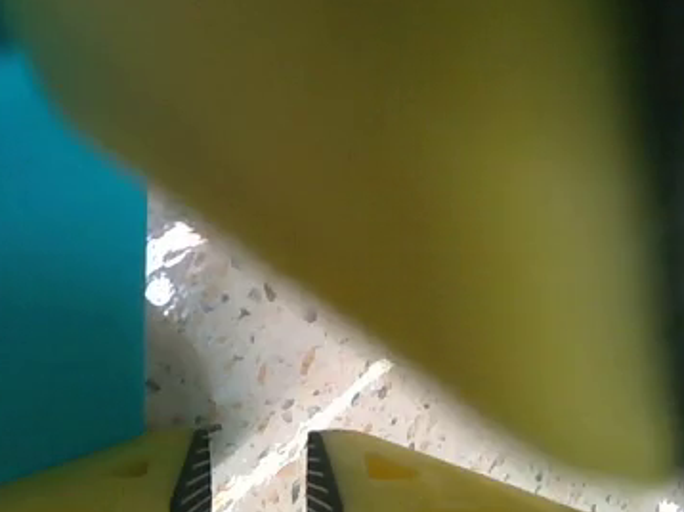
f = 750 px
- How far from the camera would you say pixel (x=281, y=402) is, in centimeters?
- Approximately 10.6 centimeters
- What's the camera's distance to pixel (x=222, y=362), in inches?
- Approximately 3.8 inches
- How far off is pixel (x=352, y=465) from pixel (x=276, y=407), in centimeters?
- Approximately 2.8 centimeters
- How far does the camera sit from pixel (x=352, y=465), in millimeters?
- Approximately 80 millimeters
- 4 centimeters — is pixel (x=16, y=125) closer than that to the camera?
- Nope
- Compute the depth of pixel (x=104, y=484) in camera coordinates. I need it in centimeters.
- Approximately 7.3 centimeters
